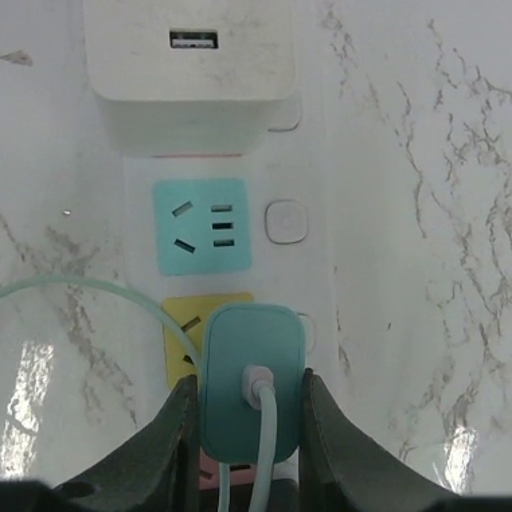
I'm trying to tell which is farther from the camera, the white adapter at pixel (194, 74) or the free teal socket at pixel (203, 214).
The free teal socket.
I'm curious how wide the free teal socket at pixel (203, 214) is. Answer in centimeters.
3.8 cm.
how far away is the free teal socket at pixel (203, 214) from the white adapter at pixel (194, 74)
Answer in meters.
0.063 m.
